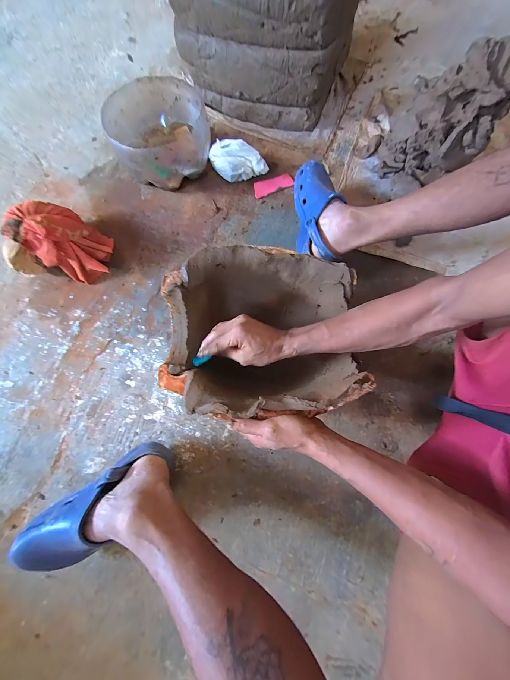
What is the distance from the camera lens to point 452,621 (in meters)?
0.259

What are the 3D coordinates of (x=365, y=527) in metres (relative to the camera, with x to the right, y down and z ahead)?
(0.203, 0.345, 0.452)

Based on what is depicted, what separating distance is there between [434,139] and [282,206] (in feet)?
1.104

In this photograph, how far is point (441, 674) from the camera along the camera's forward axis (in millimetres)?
239

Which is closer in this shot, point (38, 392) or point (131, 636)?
point (131, 636)

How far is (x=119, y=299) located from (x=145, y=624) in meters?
0.624

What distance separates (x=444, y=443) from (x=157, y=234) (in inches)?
28.99

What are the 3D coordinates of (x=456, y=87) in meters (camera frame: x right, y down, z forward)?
(0.384, -0.483, 0.469)

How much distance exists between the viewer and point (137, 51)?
0.826 meters

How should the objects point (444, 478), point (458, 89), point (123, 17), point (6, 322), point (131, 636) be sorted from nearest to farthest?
point (444, 478) < point (131, 636) < point (458, 89) < point (6, 322) < point (123, 17)

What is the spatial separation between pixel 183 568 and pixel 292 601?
24.0 cm

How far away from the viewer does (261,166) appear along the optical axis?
0.633m

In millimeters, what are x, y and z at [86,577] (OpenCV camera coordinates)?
(-301, 424, 438)

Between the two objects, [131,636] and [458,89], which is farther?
[458,89]

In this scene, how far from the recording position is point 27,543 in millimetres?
377

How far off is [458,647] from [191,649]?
0.281 m

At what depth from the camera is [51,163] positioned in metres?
0.702

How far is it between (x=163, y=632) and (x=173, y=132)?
1102 mm

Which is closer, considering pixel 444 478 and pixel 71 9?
pixel 444 478

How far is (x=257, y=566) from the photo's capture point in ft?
1.451

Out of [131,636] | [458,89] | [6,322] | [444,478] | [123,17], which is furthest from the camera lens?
[123,17]

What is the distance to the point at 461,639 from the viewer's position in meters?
0.250

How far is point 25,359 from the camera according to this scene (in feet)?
1.802
